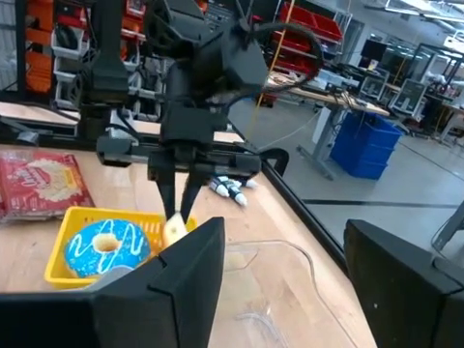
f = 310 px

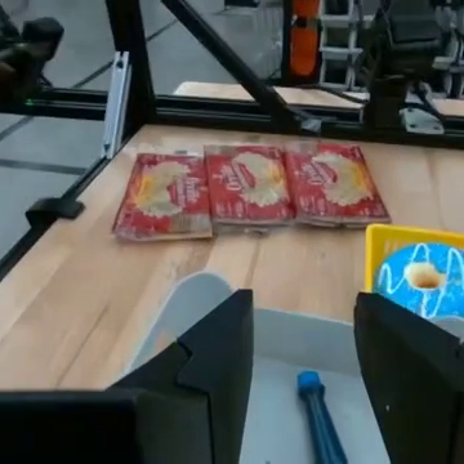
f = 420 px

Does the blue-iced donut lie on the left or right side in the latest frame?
Right.
